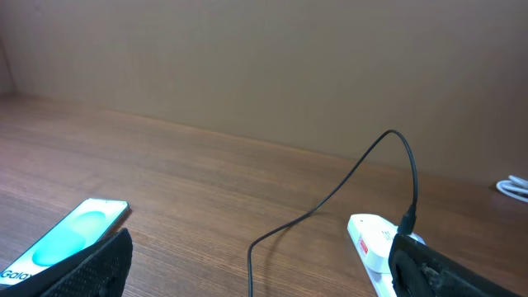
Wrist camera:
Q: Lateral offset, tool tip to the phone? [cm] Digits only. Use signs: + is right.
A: -22.6
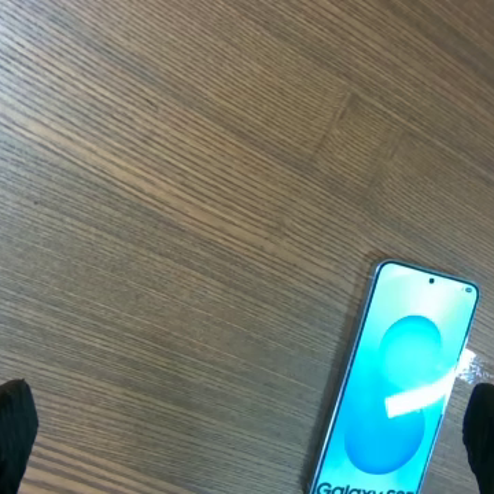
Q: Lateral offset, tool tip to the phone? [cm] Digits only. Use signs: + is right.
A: +8.0
